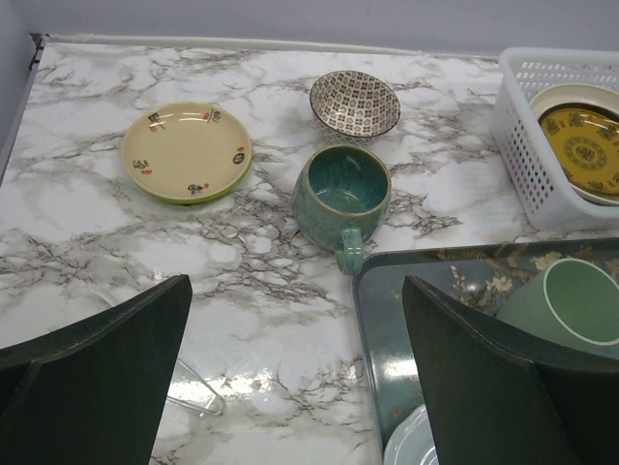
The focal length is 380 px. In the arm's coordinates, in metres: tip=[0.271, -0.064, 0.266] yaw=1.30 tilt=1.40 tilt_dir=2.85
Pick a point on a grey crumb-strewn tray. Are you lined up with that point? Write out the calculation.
Grey crumb-strewn tray: at (480, 276)
Spot straight below the gripper: (273, 386)
Offset right in the image ≈ 0.235 m
Offset up in the image ≈ 0.124 m
Image right, in the arm's axes = (cos(yaw), sin(yaw)) = (cos(1.30), sin(1.30)) = (0.267, 0.964)
Image up, in the arm's axes = (-sin(yaw), cos(yaw)) = (-0.964, 0.267)
Move = offset right × image right + offset up × image up = 0.235 × (0.267, 0.964) + 0.124 × (-0.964, 0.267) = (-0.057, 0.260) m
Goal = tip + move = (0.271, -0.064) + (-0.057, 0.260) = (0.214, 0.196) m
Length of the move = √((-0.057)² + 0.260²) = 0.266 m
Lined up (within 0.02 m)? 0.266 ≥ 0.02, so no
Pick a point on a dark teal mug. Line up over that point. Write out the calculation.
Dark teal mug: at (342, 189)
Spot straight below the gripper: (273, 386)
Offset right in the image ≈ 0.072 m
Offset up in the image ≈ 0.224 m
Image right, in the arm's axes = (cos(yaw), sin(yaw)) = (cos(1.30), sin(1.30)) = (0.267, 0.964)
Image up, in the arm's axes = (-sin(yaw), cos(yaw)) = (-0.964, 0.267)
Move = offset right × image right + offset up × image up = 0.072 × (0.267, 0.964) + 0.224 × (-0.964, 0.267) = (-0.197, 0.129) m
Goal = tip + move = (0.271, -0.064) + (-0.197, 0.129) = (0.074, 0.065) m
Length of the move = √((-0.197)² + 0.129²) = 0.235 m
Lined up to begin with (within 0.02 m)? 0.235 ≥ 0.02, so no
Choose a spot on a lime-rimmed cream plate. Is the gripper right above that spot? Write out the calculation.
Lime-rimmed cream plate: at (186, 150)
Spot straight below the gripper: (273, 386)
Offset right in the image ≈ -0.125 m
Offset up in the image ≈ 0.269 m
Image right, in the arm's axes = (cos(yaw), sin(yaw)) = (cos(1.30), sin(1.30)) = (0.267, 0.964)
Image up, in the arm's axes = (-sin(yaw), cos(yaw)) = (-0.964, 0.267)
Move = offset right × image right + offset up × image up = -0.125 × (0.267, 0.964) + 0.269 × (-0.964, 0.267) = (-0.293, -0.049) m
Goal = tip + move = (0.271, -0.064) + (-0.293, -0.049) = (-0.022, -0.113) m
Length of the move = √((-0.293)² + (-0.049)²) = 0.297 m
Lined up (within 0.02 m)? 0.297 ≥ 0.02, so no
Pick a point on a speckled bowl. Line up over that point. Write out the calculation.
Speckled bowl: at (355, 107)
Spot straight below the gripper: (273, 386)
Offset right in the image ≈ 0.093 m
Offset up in the image ≈ 0.362 m
Image right, in the arm's axes = (cos(yaw), sin(yaw)) = (cos(1.30), sin(1.30)) = (0.267, 0.964)
Image up, in the arm's axes = (-sin(yaw), cos(yaw)) = (-0.964, 0.267)
Move = offset right × image right + offset up × image up = 0.093 × (0.267, 0.964) + 0.362 × (-0.964, 0.267) = (-0.324, 0.186) m
Goal = tip + move = (0.271, -0.064) + (-0.324, 0.186) = (-0.053, 0.122) m
Length of the move = √((-0.324)² + 0.186²) = 0.374 m
Lined up to begin with (within 0.02 m)? 0.374 ≥ 0.02, so no
